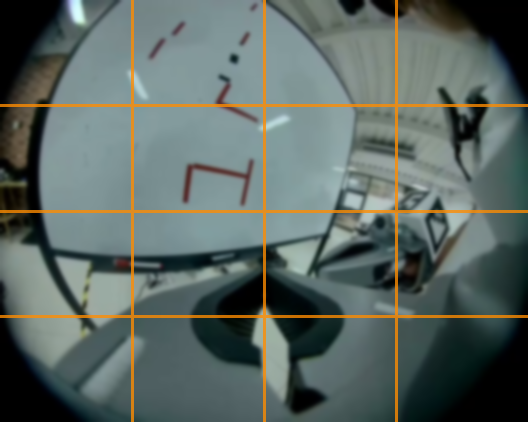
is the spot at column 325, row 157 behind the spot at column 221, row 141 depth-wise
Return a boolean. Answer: true
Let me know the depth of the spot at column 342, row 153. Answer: 61.2 centimetres
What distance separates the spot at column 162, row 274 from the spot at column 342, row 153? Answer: 177.5 centimetres
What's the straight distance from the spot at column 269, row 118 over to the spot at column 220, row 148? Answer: 16.6 centimetres
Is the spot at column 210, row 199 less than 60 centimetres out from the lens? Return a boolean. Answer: true
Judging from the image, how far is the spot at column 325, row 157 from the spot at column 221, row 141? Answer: 46.8 centimetres
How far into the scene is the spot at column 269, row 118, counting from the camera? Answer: 29.4 centimetres
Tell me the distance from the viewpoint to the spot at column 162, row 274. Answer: 93.7 centimetres
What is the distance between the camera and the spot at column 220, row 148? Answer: 25.2 centimetres
